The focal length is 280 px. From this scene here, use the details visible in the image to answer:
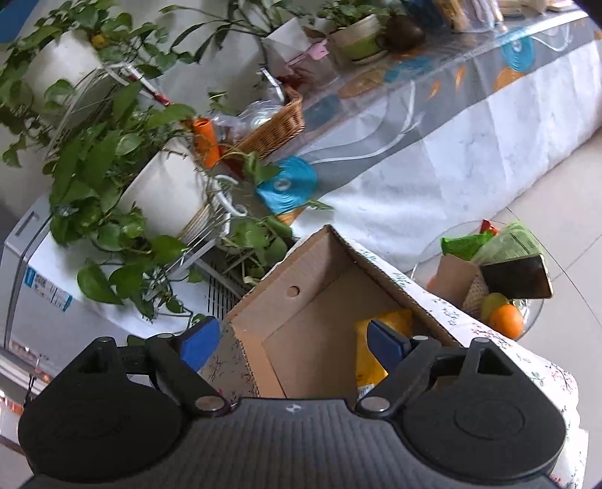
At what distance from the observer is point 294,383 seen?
1.083 ft

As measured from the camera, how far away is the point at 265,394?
290mm

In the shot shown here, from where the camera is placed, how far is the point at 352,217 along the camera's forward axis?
0.523 meters

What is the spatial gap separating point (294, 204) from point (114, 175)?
0.304 m

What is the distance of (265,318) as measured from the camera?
38.4 cm

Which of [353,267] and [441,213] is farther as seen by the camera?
[441,213]

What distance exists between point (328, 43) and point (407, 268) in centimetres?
55.5

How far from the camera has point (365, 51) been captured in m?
0.498

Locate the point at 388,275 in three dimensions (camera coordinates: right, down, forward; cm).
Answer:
(9.8, 1.8, 27.5)

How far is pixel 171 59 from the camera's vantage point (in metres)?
0.440

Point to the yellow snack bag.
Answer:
(371,361)

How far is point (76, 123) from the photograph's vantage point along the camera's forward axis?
39.6cm

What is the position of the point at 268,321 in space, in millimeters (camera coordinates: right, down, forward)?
(-34, 90, 387)

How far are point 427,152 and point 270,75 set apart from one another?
33.6cm

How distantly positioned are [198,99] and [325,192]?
43.9 centimetres

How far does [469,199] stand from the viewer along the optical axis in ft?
1.713

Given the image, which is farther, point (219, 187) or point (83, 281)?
point (219, 187)

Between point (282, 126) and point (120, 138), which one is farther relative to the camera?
point (282, 126)
